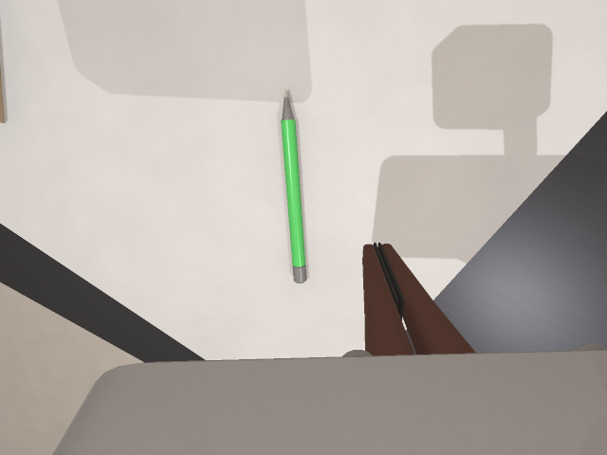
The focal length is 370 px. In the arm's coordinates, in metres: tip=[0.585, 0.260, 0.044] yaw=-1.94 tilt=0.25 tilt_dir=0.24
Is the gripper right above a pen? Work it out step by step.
Pen: at (293, 191)
Where the gripper would land: (364, 193)
Offset right in the image ≈ -0.043 m
Offset up in the image ≈ 0.002 m
Image right, in the arm's axes = (cos(yaw), sin(yaw)) = (cos(-1.94), sin(-1.94)) = (-0.361, -0.933)
Image up, in the arm's axes = (-sin(yaw), cos(yaw)) = (0.933, -0.361)
Move = offset right × image right + offset up × image up = -0.043 × (-0.361, -0.933) + 0.002 × (0.933, -0.361) = (0.017, 0.039) m
Goal = tip + move = (0.585, 0.260) + (0.017, 0.039) = (0.602, 0.299) m
Length of the move = √(0.017² + 0.039²) = 0.043 m
Lined up (within 0.02 m)? 0.043 ≥ 0.02, so no
